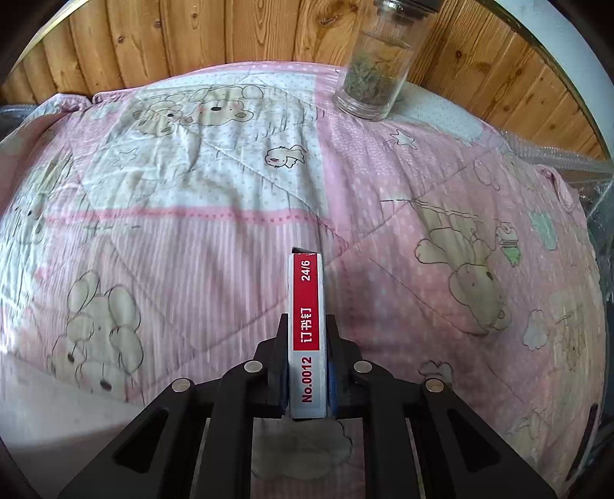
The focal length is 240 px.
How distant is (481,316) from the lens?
0.143 m

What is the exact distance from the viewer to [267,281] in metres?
0.135

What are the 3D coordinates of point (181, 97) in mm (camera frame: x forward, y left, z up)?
(203, 150, 195)

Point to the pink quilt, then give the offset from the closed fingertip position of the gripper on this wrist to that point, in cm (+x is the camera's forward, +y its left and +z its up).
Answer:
[192,230], offset (1.1, 7.5, 5.4)

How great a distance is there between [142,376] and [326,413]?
0.108 metres

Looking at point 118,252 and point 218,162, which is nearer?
point 118,252

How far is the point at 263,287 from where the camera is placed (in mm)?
134

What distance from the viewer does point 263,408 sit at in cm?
6.6

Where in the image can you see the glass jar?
[374,65]

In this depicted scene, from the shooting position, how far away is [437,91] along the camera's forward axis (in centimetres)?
24.1

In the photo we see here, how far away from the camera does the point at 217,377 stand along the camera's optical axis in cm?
11.0

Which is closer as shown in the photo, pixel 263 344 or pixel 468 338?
pixel 263 344

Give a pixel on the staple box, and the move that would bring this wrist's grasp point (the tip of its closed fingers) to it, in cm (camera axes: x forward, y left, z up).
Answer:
(306, 326), offset (-4.2, 0.0, 0.9)

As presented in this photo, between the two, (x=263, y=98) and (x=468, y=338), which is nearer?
(x=468, y=338)

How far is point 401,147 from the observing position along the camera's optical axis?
205 millimetres

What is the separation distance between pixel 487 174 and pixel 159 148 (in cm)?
37.2

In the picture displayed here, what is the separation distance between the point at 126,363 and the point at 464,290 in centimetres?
23.8

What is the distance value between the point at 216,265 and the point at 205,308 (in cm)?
2.7

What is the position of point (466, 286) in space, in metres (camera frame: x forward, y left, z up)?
(0.152, -0.124, -0.020)

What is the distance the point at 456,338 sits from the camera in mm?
134
